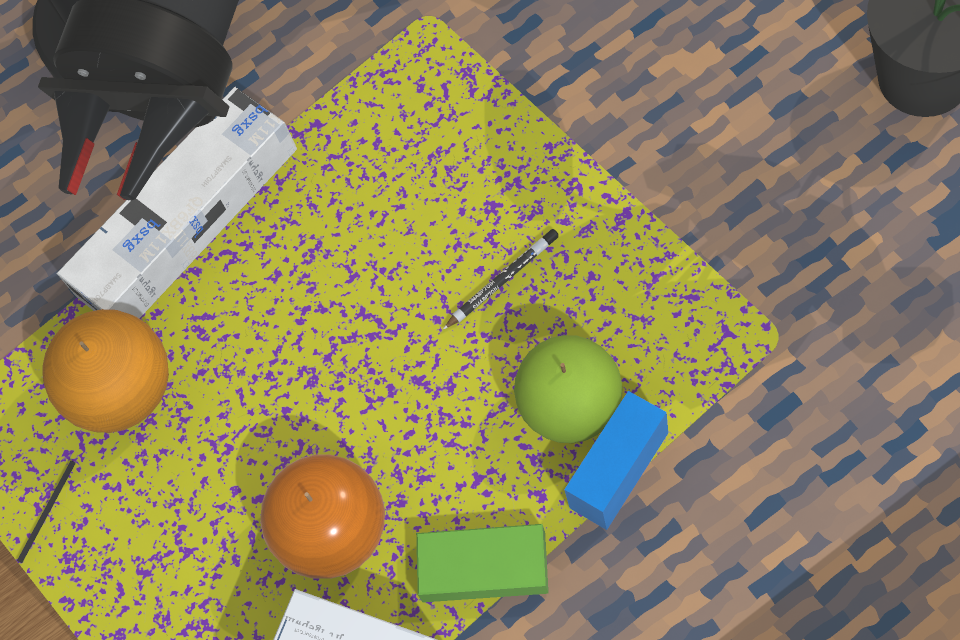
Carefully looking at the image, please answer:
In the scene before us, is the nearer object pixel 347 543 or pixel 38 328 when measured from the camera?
pixel 347 543

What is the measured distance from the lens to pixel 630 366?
3.608 feet

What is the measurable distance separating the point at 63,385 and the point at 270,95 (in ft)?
0.88

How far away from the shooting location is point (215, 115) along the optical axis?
0.79 m

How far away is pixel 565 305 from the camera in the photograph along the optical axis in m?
1.12

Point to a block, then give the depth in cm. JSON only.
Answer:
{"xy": [482, 563], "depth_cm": 104.0}

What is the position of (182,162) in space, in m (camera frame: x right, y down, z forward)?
(-0.198, -0.105, 1.156)

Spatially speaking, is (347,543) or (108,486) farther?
(108,486)

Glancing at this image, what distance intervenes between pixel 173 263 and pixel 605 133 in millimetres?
302

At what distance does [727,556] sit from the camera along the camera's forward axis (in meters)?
1.04

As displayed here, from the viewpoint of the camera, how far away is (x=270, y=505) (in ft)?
3.38

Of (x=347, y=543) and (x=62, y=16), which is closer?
(x=347, y=543)

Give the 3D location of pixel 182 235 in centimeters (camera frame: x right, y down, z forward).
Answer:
(-19.5, -5.5, 114.0)

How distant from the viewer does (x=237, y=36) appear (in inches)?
48.76

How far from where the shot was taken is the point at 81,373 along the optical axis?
1069mm

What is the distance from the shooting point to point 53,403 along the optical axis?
109.1 cm

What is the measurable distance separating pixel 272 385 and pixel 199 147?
16.9cm

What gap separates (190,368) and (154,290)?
0.194 feet
